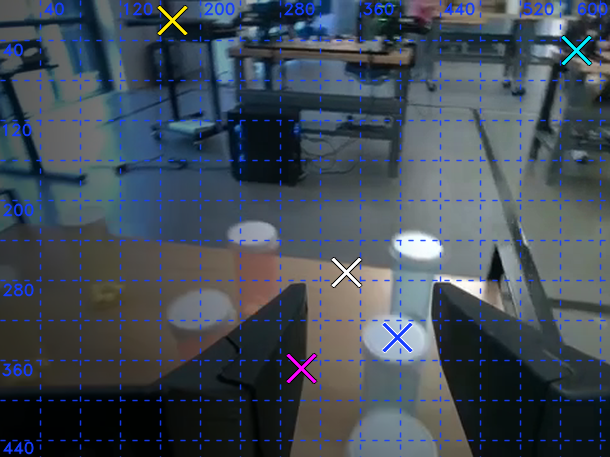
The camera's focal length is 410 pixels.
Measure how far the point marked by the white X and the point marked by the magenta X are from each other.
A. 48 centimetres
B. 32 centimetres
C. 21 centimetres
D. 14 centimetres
C
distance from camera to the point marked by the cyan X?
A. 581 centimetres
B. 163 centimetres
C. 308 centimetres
C
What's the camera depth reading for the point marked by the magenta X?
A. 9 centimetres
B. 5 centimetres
A
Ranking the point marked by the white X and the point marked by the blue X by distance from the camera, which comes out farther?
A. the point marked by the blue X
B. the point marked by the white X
B
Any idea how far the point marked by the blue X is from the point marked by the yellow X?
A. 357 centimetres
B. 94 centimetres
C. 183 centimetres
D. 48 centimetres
A
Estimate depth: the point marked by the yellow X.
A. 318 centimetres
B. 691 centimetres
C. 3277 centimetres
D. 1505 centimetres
A
